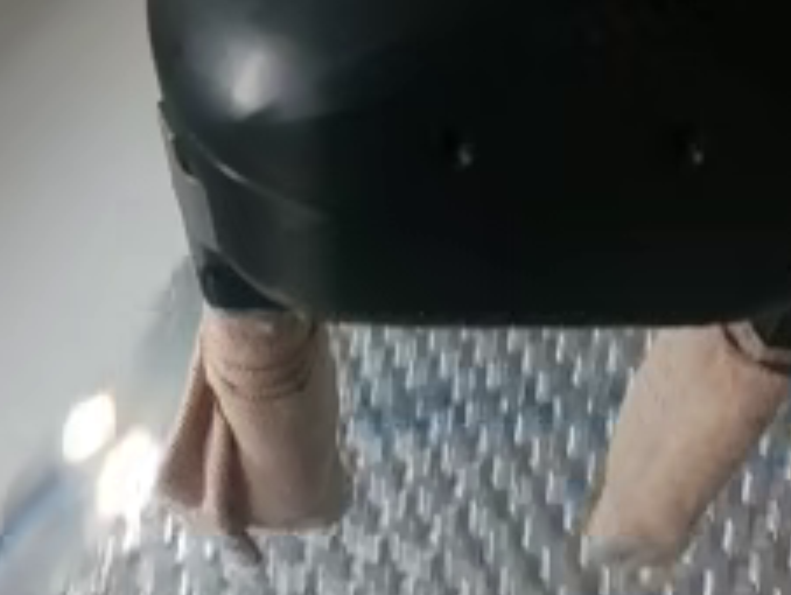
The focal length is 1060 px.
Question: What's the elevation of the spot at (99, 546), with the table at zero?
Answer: About 0.000 meters

